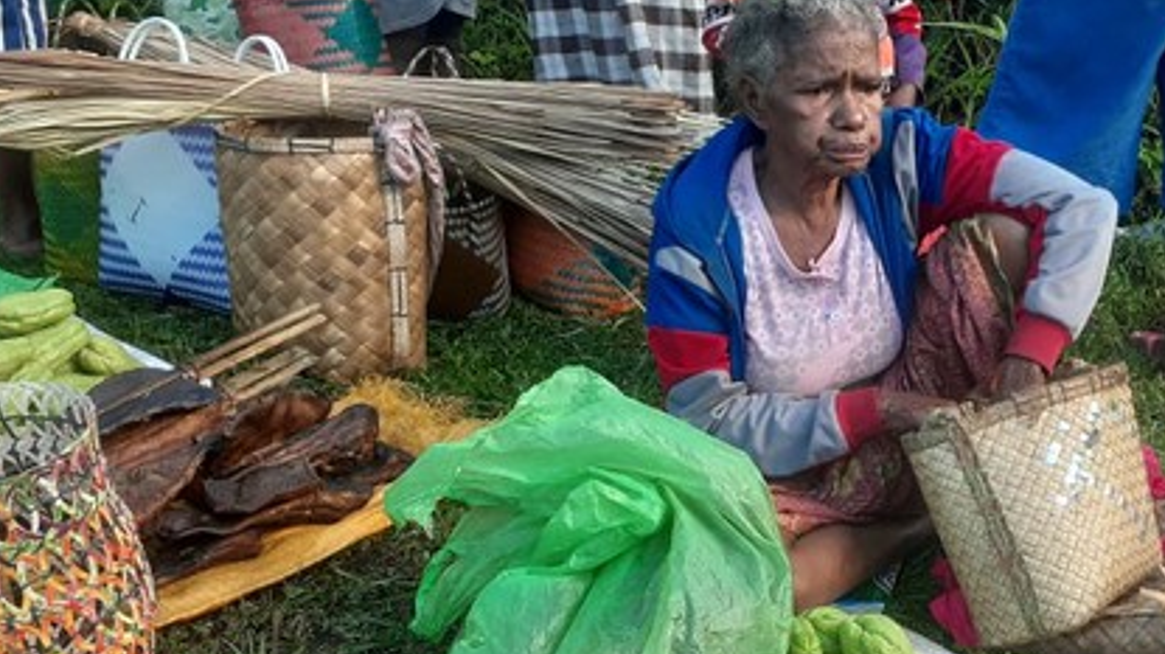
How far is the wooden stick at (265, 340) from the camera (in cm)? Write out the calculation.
Opposite edges: (193, 373), (324, 314)
Physical size ≈ 35.2 cm
Size in pixels = sqrt((324 - 193)^2 + (373 - 314)^2) = 144 px
Focal length ≈ 1600 px
Depth = focal length * physical size / size in pixels = 1600 * 35.2 / 144 = 391.1 cm
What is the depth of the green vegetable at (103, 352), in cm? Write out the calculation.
Opposite edges: (74, 363), (141, 363)
Physical size ≈ 16.5 cm
Size in pixels = 141 - 74 = 67 px
Depth = focal length * physical size / size in pixels = 1600 * 16.5 / 67 = 394.0 cm
